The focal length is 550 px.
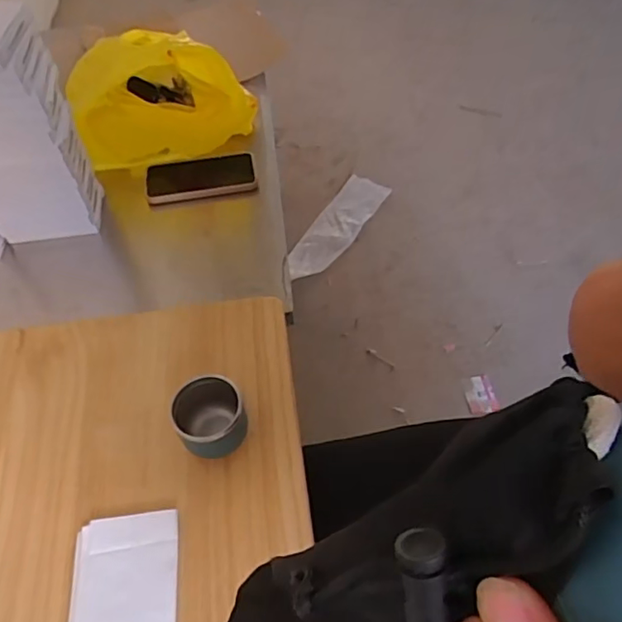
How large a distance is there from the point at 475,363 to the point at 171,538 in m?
0.87

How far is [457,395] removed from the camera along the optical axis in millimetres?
1145

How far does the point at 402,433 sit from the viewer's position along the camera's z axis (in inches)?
22.22

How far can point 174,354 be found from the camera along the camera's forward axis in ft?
1.94

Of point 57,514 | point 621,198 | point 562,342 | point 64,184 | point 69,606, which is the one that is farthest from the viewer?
point 621,198

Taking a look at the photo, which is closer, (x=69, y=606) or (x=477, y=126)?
(x=69, y=606)

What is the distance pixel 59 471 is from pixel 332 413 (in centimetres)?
66.5

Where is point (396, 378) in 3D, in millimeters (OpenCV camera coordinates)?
(183, 144, 1182)

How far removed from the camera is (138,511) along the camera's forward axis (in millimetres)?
491

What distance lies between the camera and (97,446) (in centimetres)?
52.7

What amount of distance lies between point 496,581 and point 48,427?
0.52 m

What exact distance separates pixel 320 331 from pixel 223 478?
2.447ft

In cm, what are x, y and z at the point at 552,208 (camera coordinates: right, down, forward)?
(64.2, -27.4, 146.8)

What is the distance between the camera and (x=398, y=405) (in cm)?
114.0

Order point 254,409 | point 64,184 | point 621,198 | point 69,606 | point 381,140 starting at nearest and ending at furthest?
point 69,606, point 254,409, point 64,184, point 621,198, point 381,140

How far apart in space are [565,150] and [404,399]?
92.6 cm

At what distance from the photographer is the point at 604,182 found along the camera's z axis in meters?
1.47

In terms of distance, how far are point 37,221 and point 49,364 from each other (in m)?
0.26

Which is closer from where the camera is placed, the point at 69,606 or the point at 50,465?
the point at 69,606

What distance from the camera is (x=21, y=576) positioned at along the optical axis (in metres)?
0.46

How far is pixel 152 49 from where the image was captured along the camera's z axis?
0.78 meters

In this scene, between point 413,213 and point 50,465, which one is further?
point 413,213

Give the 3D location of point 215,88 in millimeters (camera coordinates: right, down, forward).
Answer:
(-147, -343, 849)
